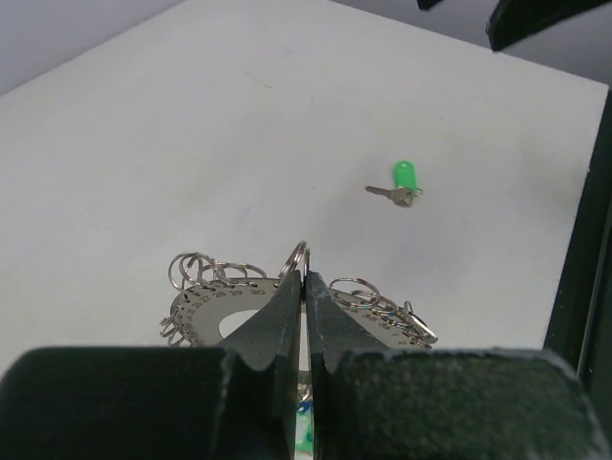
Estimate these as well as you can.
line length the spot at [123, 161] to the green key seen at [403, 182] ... 31.9 centimeters
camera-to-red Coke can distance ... no red Coke can visible
